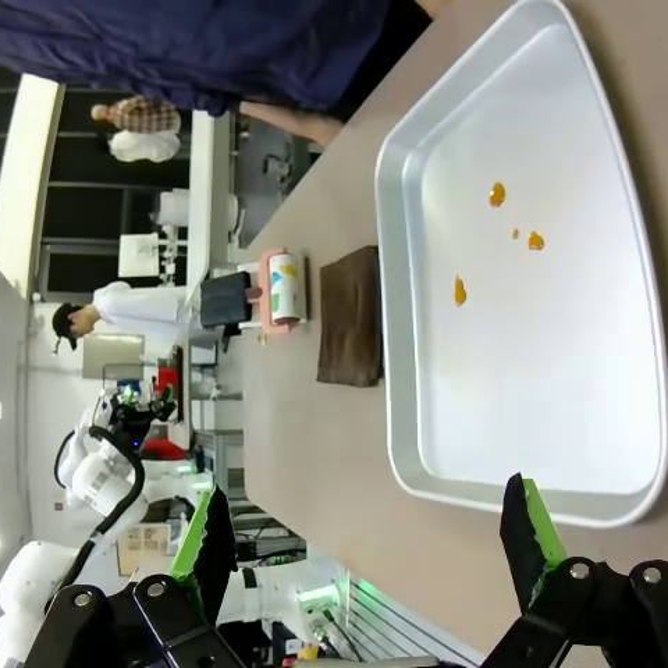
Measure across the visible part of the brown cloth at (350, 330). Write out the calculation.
Actual size ~ 15.8 cm
Edge pixels: (350, 255), (350, 384)
Size in pixels = 384 - 255 = 129 px
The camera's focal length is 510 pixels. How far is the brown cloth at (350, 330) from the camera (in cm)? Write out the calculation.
Depth = focal length * actual size / size in pixels = 510 * 15.8 / 129 = 62.5 cm
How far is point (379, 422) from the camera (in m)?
0.55
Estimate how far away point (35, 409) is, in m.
5.41
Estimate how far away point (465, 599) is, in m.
0.38
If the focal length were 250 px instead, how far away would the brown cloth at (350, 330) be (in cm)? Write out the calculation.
Depth = focal length * actual size / size in pixels = 250 * 15.8 / 129 = 30.6 cm
